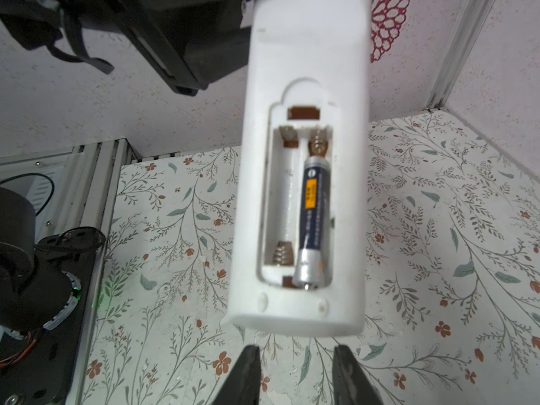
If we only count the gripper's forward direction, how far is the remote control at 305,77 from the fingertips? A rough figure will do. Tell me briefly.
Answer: 41 millimeters or so.
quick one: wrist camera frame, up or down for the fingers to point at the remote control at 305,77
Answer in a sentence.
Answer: The gripper should go up.
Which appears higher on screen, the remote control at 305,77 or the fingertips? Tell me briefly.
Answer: In the photo, the remote control at 305,77 appears higher than the fingertips.
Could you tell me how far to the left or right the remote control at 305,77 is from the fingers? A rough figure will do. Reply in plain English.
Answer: Roughly 5 millimeters to the right for the remote control at 305,77.
